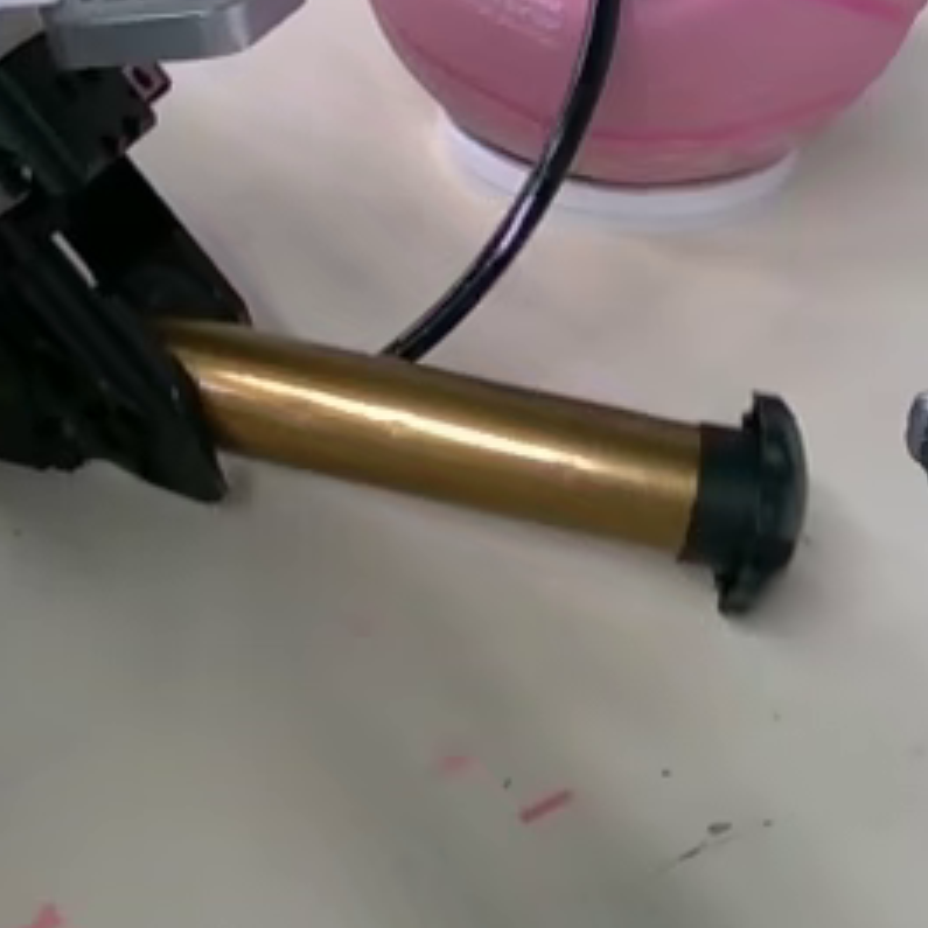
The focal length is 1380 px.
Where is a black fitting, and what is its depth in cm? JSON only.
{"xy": [751, 502], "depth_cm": 28.1}
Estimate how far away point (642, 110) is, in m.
0.357
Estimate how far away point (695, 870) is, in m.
0.240
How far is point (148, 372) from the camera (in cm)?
29.3
